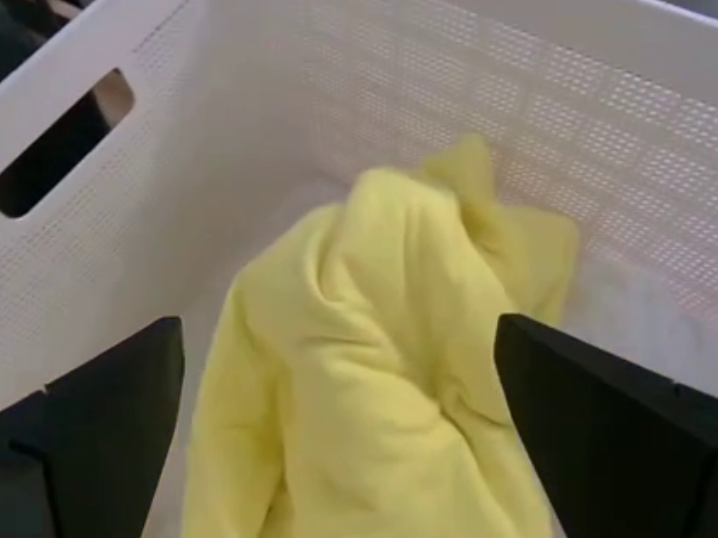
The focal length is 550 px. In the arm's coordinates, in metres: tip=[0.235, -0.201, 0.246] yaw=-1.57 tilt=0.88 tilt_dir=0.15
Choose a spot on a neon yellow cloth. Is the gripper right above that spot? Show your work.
Neon yellow cloth: at (364, 358)
Where the gripper would land: (377, 431)
Gap right in the picture ~ -0.003 m
Gap up in the picture ~ 0.026 m
Picture right, in the arm's axes = (cos(yaw), sin(yaw)) = (cos(-1.57), sin(-1.57)) = (0.001, -1.000)
Picture up, in the arm's axes = (-sin(yaw), cos(yaw)) = (1.000, 0.001)
Move = gap right * picture right + gap up * picture up = -0.003 * (0.001, -1.000) + 0.026 * (1.000, 0.001) = (0.026, 0.003) m
New position = tip + move = (0.235, -0.201) + (0.026, 0.003) = (0.261, -0.198) m
Distance to move = sqrt(0.026**2 + 0.003**2) = 0.026 m
Lined up (within 0.02 m)? 0.026 >= 0.02, so no
